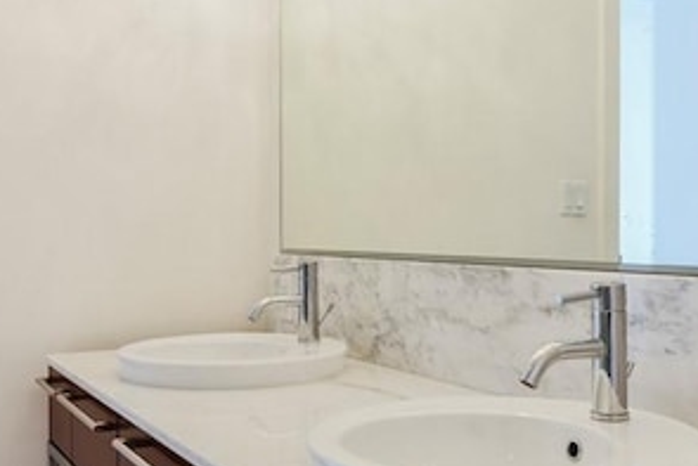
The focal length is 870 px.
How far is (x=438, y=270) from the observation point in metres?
1.63

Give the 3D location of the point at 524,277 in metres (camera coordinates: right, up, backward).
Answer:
(0.29, -0.07, -1.42)

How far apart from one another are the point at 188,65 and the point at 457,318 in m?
1.01

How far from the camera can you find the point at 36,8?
1983mm

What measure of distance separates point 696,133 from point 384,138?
89 cm

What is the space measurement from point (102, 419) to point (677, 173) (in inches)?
41.4

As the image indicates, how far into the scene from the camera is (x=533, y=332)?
1.40 metres

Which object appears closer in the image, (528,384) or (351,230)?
(528,384)

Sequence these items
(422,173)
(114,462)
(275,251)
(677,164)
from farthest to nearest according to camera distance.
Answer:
(275,251)
(422,173)
(114,462)
(677,164)

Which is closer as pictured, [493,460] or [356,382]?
[493,460]

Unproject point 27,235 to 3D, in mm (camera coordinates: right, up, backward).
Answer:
(-720, -5, -1974)

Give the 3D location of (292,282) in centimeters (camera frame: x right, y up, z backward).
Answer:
(-14, -13, -224)

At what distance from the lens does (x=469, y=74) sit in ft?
5.64

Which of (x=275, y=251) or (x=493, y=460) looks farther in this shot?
(x=275, y=251)

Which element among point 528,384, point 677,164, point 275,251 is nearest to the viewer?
point 528,384

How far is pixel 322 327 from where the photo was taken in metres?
2.01

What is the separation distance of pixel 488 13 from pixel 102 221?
1.02 metres

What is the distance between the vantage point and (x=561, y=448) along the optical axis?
109 cm

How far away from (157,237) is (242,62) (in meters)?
0.50

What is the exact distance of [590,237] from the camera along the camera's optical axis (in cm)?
135

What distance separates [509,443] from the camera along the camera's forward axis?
1148 mm

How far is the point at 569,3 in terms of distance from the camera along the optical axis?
1.44m

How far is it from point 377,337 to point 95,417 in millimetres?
581
